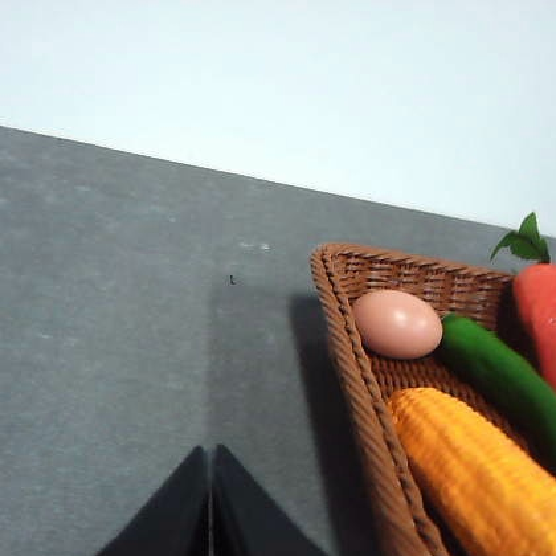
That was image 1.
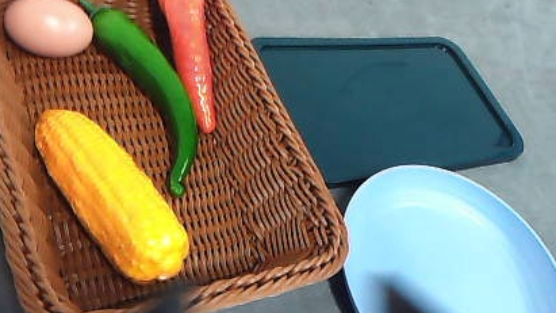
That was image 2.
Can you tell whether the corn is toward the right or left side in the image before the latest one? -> Right.
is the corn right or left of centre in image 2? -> Left.
